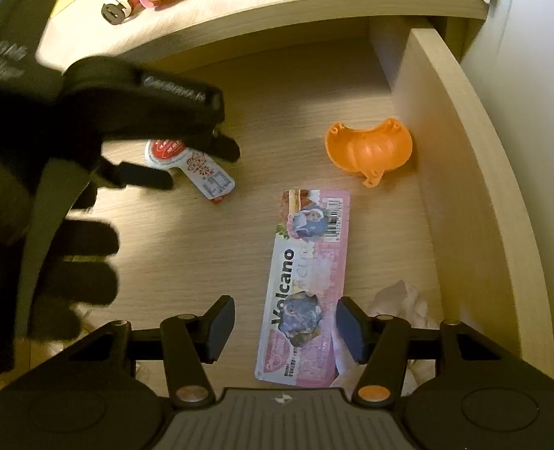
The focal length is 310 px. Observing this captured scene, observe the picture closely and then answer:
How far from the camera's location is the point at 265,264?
0.661 ft

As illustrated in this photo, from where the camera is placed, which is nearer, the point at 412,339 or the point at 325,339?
the point at 412,339

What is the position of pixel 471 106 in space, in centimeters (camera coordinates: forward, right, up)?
(11.2, 8.8, 5.5)

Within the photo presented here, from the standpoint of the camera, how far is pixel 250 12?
130mm

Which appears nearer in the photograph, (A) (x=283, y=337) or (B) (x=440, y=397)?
(B) (x=440, y=397)

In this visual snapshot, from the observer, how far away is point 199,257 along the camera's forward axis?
21.4 cm

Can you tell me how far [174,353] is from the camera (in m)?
0.070

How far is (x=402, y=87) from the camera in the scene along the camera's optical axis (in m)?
0.193

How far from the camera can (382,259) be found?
0.186 metres

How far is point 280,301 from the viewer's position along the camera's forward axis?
178 millimetres

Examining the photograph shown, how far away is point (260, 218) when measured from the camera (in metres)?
0.215

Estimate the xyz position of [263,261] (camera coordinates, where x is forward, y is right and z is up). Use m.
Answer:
(0.202, -0.009, -0.024)

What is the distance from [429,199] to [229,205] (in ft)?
0.459

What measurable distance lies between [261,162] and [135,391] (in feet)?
0.655

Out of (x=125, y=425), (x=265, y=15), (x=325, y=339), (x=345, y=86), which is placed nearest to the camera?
(x=125, y=425)

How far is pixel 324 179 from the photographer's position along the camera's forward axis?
0.705 ft

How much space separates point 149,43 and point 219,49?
162 millimetres

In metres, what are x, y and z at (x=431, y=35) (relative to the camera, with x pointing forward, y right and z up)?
(0.133, 0.086, 0.108)

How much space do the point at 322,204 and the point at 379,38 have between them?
6.42 inches

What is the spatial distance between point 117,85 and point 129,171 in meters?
0.121

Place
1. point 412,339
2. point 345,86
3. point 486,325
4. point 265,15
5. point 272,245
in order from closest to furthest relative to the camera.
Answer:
point 412,339 → point 486,325 → point 265,15 → point 272,245 → point 345,86

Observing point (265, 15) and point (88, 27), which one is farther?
point (88, 27)

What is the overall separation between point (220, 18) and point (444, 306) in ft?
0.686
